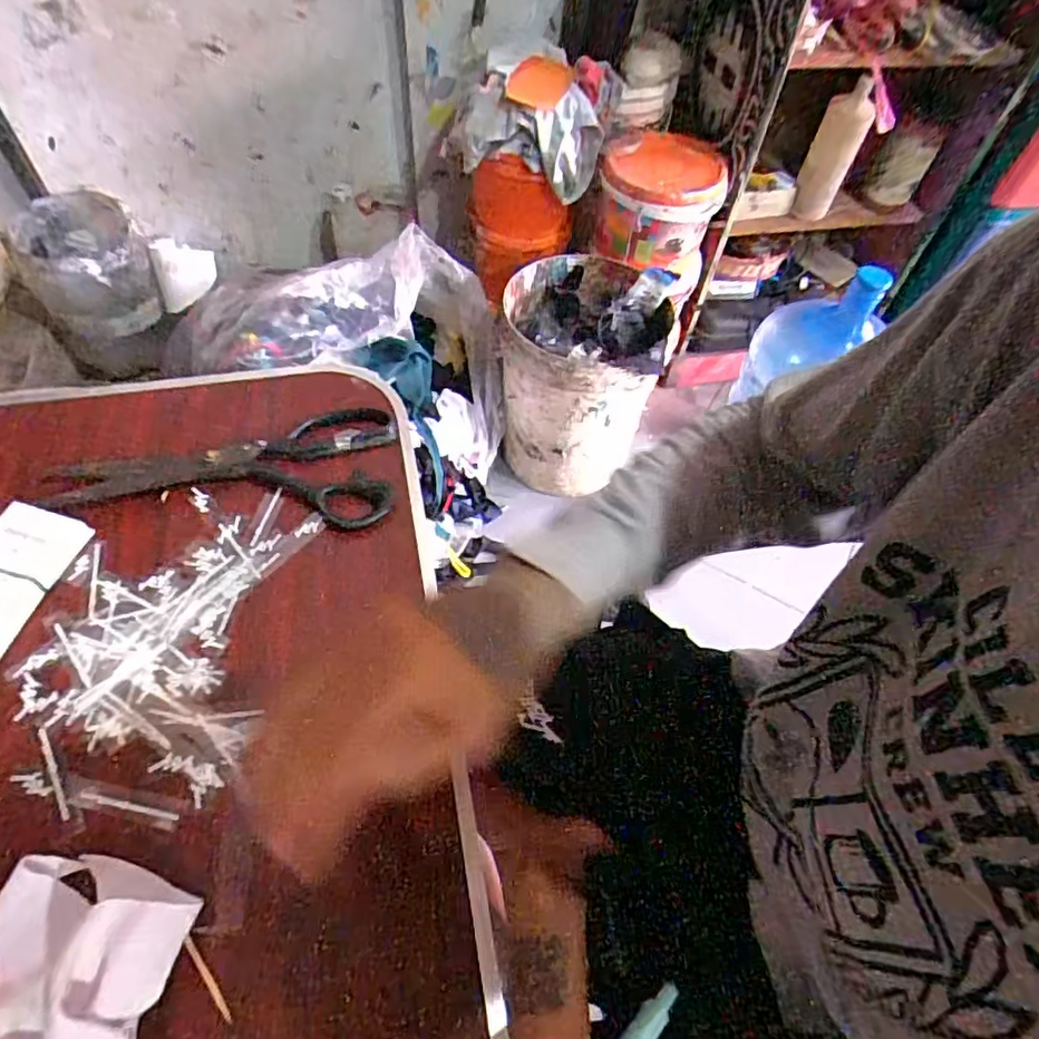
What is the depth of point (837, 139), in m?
1.121
